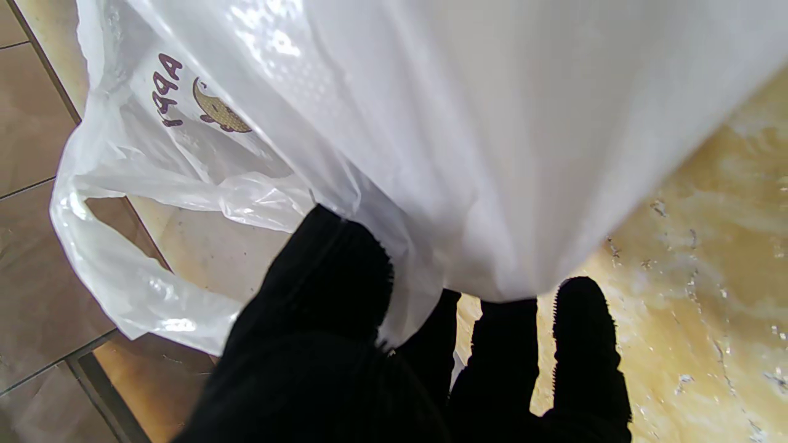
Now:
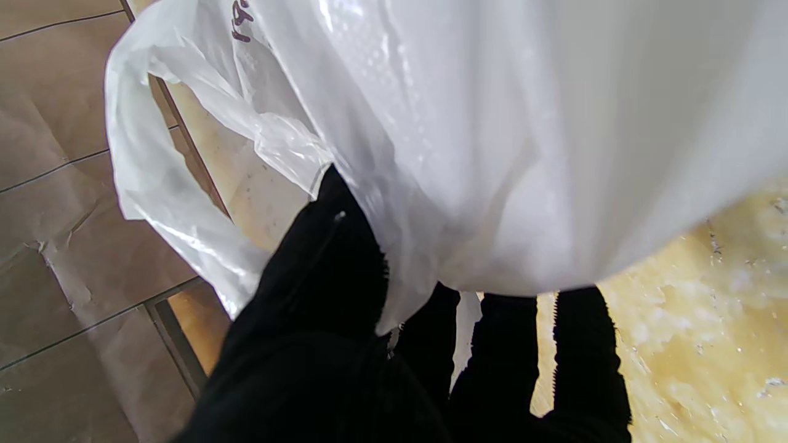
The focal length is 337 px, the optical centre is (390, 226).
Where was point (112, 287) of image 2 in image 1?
[26, 345]
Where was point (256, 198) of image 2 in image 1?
[188, 231]
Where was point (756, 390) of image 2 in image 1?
[672, 387]
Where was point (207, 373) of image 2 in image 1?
[144, 428]
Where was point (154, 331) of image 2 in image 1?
[78, 390]
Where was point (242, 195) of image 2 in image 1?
[173, 230]
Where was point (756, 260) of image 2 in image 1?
[650, 262]
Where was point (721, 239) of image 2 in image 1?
[618, 242]
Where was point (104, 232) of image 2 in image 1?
[13, 285]
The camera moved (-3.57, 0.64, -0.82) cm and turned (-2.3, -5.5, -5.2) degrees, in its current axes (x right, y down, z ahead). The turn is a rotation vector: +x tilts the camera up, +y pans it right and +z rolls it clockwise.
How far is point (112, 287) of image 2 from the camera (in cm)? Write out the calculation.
Match in image 1: (26, 345)
Lens distortion: too large to triangulate
Depth ≈ 46.8 cm
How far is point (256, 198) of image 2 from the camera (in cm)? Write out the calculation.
Match in image 1: (188, 231)
Lens distortion: small
With the camera's turn undone = (188, 231) rotated by (2.3, 5.5, 5.2) degrees = (230, 202)
Disparity in x = 230 - 256 = -26 px
Pixels from centre = 230 - 390 = -160 px
Depth = (focal length * move right - pixels from centre * move ahead) / disparity = (337 * (-3.57) - (-160) * (-0.82)) / (-26) = (-1203.09 - 131.2) / (-26) = -1334.29 / (-26) = 51.3 cm
